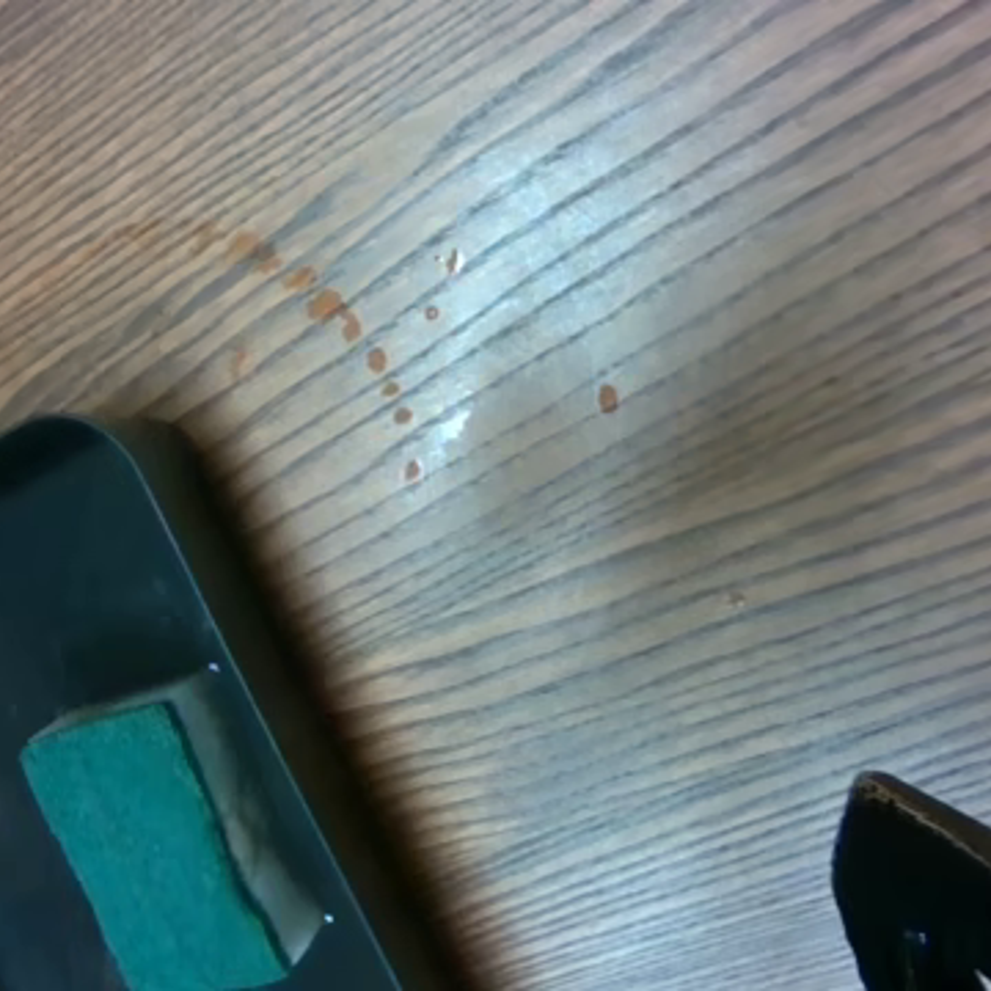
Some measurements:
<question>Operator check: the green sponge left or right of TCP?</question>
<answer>left</answer>
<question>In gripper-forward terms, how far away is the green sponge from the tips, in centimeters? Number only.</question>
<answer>12.3</answer>
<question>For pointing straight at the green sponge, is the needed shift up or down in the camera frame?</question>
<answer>down</answer>
